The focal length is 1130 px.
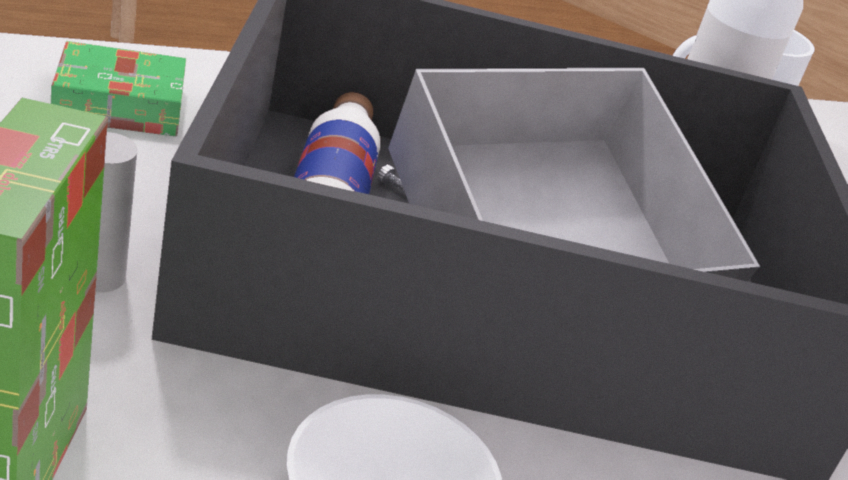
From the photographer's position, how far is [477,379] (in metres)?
0.64

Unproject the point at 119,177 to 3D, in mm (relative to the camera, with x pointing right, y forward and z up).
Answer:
(-168, 621, 34)

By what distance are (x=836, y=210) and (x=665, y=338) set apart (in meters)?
0.17

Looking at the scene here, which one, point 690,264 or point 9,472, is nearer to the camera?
point 9,472

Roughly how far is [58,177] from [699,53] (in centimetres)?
60.7

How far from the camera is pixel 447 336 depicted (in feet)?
2.04

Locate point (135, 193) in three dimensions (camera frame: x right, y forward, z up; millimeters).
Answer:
(-193, 752, 31)

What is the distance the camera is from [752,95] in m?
0.84

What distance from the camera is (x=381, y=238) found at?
0.59m

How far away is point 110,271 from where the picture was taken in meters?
0.66

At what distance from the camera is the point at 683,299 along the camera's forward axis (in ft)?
1.95

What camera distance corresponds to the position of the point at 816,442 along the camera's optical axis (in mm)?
642

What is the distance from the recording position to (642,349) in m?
0.61

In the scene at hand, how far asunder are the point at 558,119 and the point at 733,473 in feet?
0.92

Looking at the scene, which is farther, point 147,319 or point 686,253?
point 686,253

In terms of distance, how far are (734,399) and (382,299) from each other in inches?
8.07

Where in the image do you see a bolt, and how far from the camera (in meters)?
(389, 177), 0.818 meters
